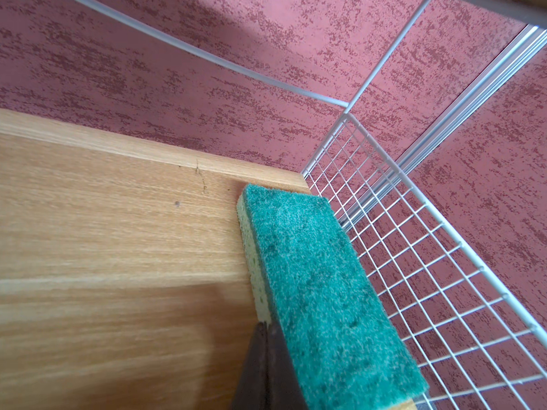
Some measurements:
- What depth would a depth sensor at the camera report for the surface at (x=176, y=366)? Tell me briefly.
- Around 8.8 centimetres.
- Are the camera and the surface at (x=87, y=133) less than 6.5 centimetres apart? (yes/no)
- no
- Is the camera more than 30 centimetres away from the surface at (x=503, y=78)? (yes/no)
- yes
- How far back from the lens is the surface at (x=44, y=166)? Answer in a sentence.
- It's 11.3 centimetres away.
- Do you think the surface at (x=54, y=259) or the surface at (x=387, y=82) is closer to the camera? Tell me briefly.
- The surface at (x=54, y=259), it seems.
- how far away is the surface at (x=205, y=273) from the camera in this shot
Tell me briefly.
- Estimated at 11.7 centimetres.
